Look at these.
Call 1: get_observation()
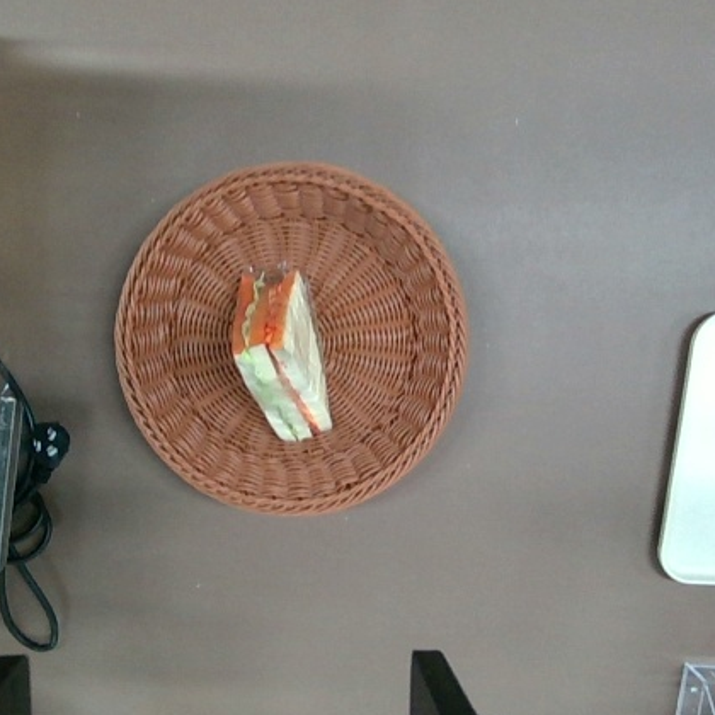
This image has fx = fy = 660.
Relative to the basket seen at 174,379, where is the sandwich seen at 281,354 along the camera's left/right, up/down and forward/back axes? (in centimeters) 10.1 cm right, then 1.3 cm up, then 10.7 cm back
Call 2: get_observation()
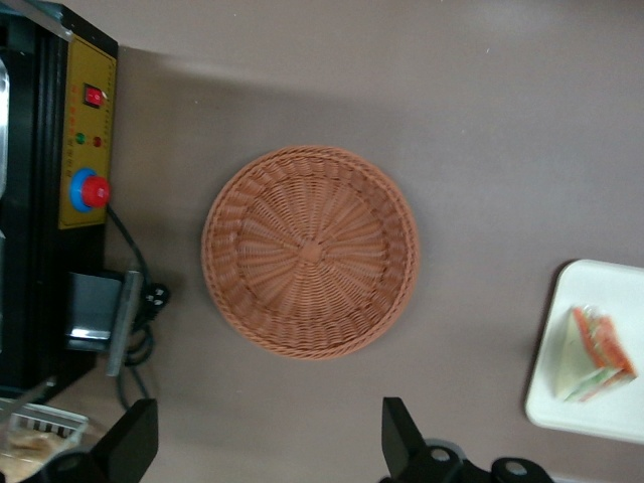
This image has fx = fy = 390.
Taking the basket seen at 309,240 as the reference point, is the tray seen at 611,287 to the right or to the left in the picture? right
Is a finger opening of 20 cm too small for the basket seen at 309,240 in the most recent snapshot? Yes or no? yes
